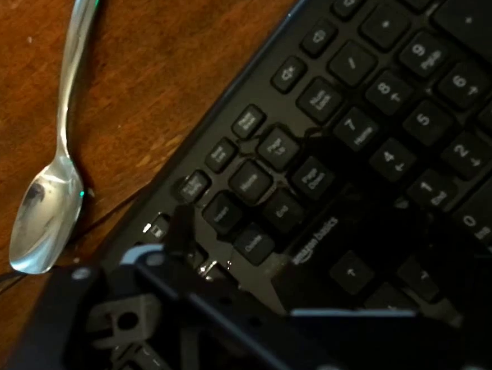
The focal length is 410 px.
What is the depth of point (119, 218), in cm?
22.4
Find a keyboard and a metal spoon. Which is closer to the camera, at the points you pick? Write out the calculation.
Keyboard: pixel (358, 65), depth ≈ 16.8 cm
Metal spoon: pixel (46, 214), depth ≈ 22.1 cm
Comparison: 16.8 < 22.1
Closer: keyboard
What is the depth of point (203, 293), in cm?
9.3
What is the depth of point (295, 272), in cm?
17.8
